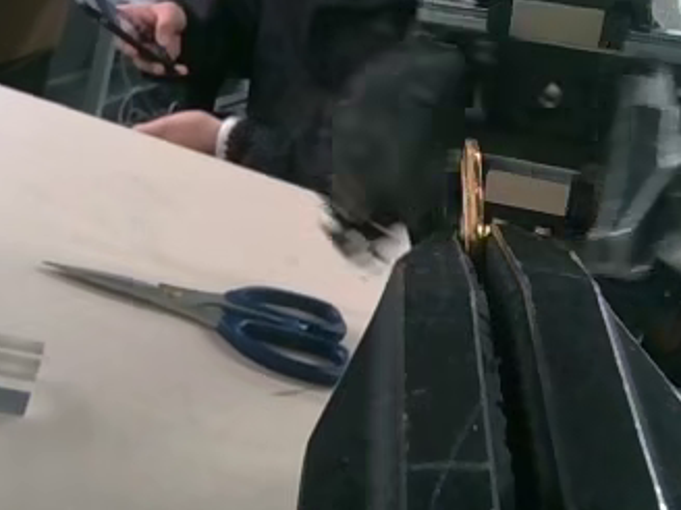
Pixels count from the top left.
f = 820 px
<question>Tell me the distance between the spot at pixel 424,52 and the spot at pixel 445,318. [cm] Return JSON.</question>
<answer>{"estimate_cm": 11.7}</answer>
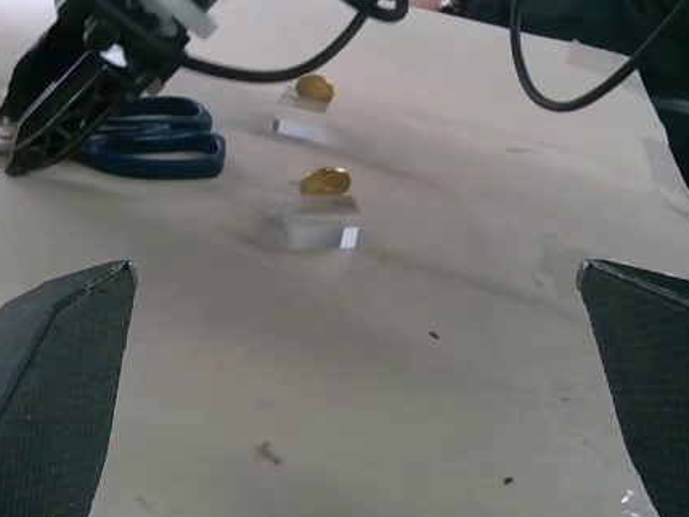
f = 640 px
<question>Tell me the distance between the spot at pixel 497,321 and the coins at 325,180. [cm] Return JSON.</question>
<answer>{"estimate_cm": 9.3}</answer>
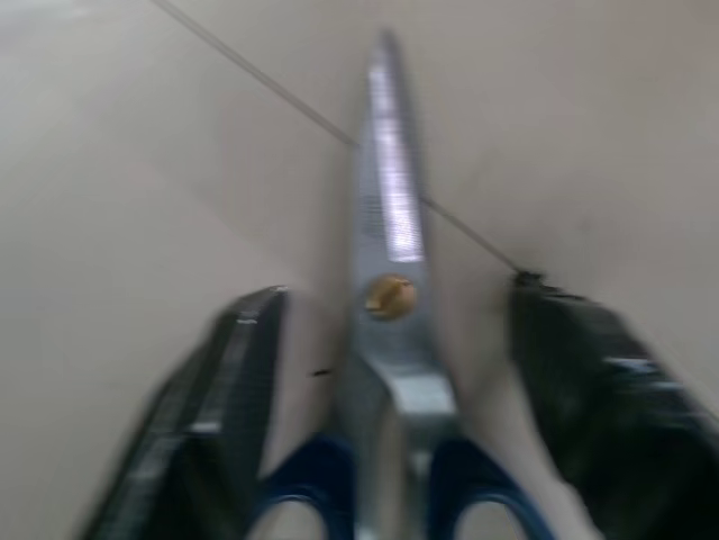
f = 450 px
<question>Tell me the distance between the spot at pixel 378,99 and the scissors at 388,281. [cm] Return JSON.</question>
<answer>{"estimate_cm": 4.4}</answer>
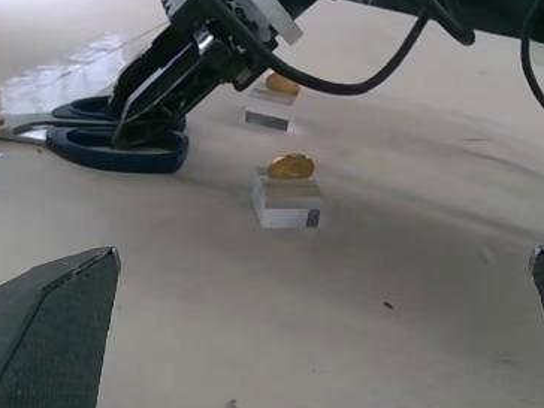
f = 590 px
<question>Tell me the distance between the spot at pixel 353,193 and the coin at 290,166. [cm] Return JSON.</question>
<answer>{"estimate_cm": 5.2}</answer>
